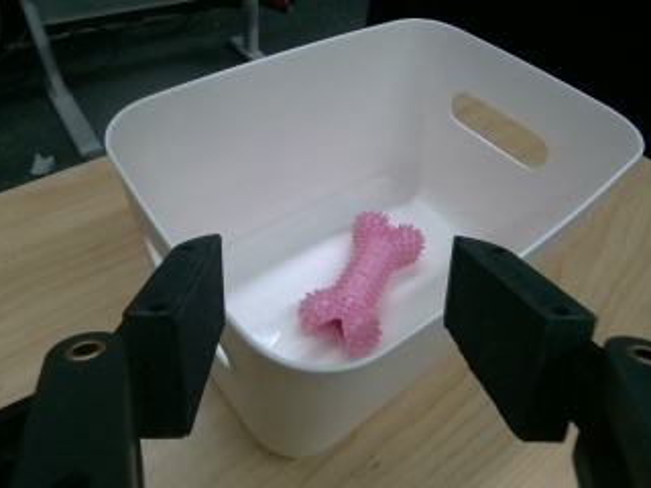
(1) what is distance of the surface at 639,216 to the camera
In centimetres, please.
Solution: About 44.5 centimeters from the camera.
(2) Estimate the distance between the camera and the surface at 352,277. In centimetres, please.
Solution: The surface at 352,277 sits about 31.2 centimeters away.
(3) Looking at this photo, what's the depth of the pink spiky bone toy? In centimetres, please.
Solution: Somewhere near 31.1 centimeters.
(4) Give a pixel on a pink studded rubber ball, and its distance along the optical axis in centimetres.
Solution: I can't see the pink studded rubber ball here.
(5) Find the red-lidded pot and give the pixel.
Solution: This image doesn't seem to have a red-lidded pot in it.
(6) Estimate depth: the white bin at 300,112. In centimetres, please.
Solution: Maybe 31.0 centimeters.
